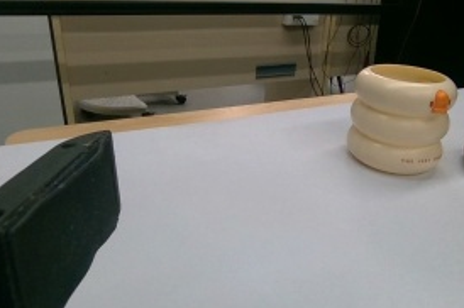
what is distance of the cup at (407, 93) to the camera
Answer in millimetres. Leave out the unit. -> 347
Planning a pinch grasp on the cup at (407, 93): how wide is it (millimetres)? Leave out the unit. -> 96
